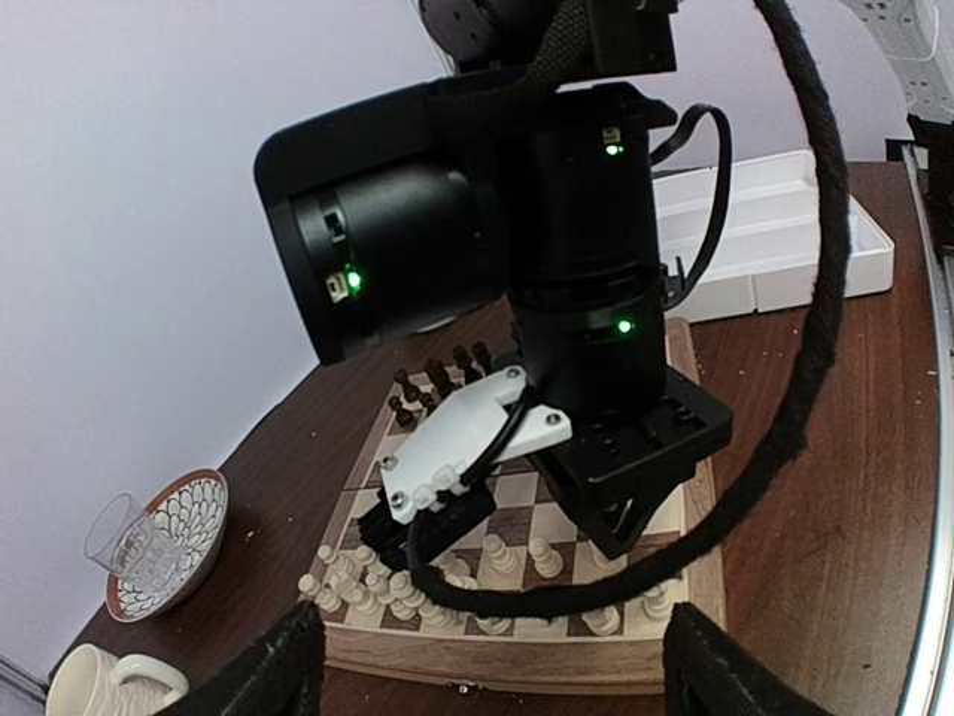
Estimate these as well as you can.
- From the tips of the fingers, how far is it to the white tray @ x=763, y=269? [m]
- Looks like 0.380 m.
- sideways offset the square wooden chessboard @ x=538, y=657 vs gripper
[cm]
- Estimate: 2.3 cm right.
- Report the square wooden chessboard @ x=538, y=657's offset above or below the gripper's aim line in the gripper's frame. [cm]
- The gripper should go 14.5 cm down.
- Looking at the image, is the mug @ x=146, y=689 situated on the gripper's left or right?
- Confirmed: left.
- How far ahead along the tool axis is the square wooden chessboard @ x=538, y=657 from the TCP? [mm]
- 89 mm forward.
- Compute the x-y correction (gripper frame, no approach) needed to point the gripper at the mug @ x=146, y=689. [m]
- Shift 0.274 m left and 0.255 m down.
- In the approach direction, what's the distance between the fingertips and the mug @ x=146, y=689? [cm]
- 8.4 cm or so.
